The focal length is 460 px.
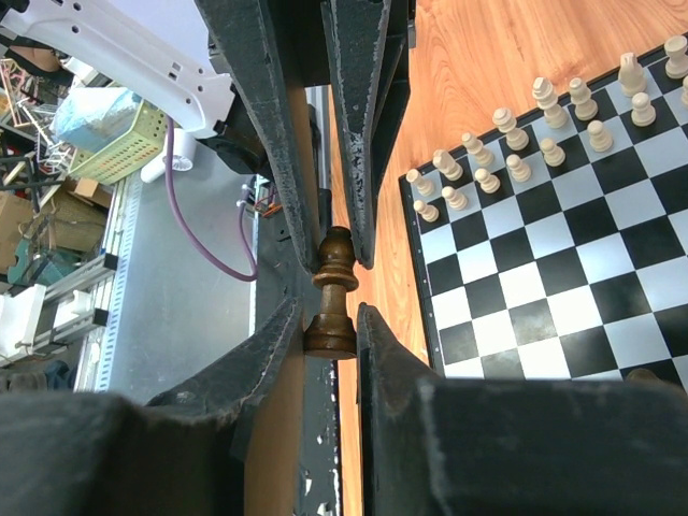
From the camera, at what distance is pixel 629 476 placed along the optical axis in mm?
30

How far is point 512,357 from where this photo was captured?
0.357m

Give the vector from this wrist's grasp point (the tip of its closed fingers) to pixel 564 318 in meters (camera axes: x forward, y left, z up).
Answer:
(0.192, -0.169, -0.028)

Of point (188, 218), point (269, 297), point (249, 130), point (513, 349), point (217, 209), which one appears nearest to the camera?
point (513, 349)

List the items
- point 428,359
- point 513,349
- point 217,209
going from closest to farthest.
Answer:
point 513,349 → point 428,359 → point 217,209

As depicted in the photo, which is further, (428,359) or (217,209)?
(217,209)

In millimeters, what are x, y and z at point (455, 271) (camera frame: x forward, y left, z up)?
(412, -100, -12)

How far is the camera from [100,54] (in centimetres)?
41.2

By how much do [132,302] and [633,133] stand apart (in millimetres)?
754

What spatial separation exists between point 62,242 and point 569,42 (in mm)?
3024

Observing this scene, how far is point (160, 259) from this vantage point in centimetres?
78.2

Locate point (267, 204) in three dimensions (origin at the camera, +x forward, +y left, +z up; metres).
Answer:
(0.640, 0.106, 0.074)

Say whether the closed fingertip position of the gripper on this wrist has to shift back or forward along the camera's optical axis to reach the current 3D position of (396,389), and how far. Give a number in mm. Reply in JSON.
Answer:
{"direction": "back", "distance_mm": 71}

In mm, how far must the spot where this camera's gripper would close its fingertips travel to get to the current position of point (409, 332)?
303

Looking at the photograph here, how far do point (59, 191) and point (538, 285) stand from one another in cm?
322.7

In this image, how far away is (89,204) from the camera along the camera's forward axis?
9.879 feet

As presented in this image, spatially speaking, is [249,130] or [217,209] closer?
[249,130]

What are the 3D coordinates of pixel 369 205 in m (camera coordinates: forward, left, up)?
(0.139, -0.008, 0.016)

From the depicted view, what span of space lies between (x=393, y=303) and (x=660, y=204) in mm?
238

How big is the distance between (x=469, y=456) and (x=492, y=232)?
1.273 feet

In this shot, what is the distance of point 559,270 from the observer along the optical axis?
1.164ft

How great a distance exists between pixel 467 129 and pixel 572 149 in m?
0.122

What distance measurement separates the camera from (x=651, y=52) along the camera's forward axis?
0.366 m

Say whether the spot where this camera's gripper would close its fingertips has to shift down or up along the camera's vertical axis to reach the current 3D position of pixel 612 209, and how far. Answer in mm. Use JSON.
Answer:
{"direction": "up", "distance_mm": 54}

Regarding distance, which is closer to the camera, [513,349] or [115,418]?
[115,418]

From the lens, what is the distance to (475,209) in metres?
0.419

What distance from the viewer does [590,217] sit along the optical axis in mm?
353
